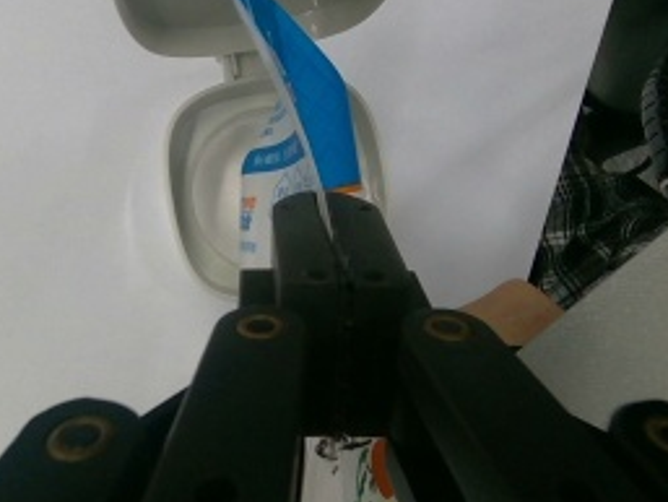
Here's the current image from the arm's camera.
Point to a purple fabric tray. I can't answer that: there isn't a purple fabric tray in the photo.
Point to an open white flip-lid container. x=206, y=188
